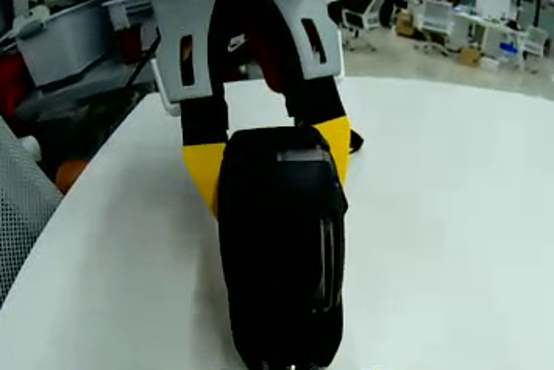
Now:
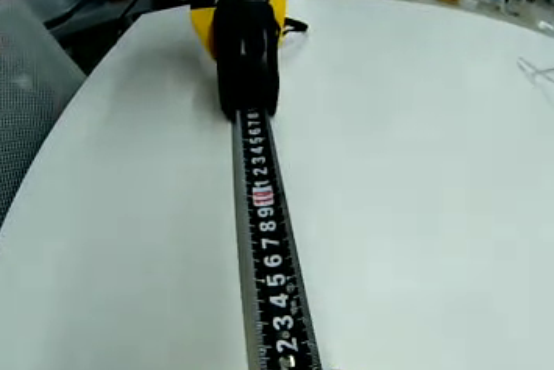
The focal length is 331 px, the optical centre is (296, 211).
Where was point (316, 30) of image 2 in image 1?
[368, 141]
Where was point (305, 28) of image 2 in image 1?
[360, 144]
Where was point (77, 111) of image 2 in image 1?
[35, 273]
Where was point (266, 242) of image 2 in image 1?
out of view
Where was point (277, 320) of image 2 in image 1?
out of view
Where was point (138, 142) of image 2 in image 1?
out of view
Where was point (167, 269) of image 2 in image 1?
out of view
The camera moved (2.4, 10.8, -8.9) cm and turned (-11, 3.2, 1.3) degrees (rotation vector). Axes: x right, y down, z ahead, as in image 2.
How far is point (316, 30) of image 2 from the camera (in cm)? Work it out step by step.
Same point in image 1: (368, 141)
Lens distortion: too large to triangulate
Estimated depth ≈ 35.5 cm
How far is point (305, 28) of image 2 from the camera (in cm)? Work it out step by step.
Same point in image 1: (360, 144)
Lens distortion: too large to triangulate
Estimated depth ≈ 34.9 cm
